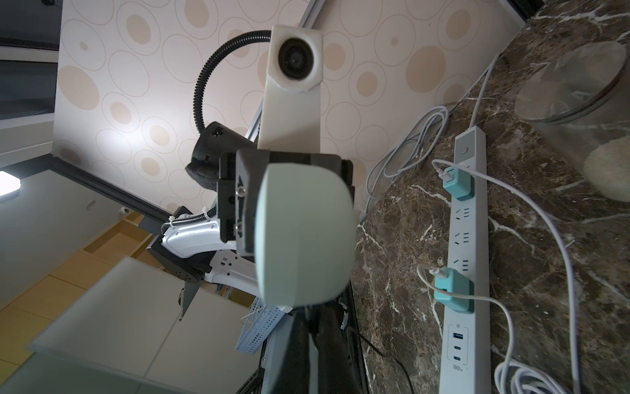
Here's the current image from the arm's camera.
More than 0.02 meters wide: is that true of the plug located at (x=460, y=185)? Yep.
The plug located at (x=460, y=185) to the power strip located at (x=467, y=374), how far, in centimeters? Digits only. 23.6
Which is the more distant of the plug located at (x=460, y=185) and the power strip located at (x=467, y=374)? plug
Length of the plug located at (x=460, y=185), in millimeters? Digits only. 64
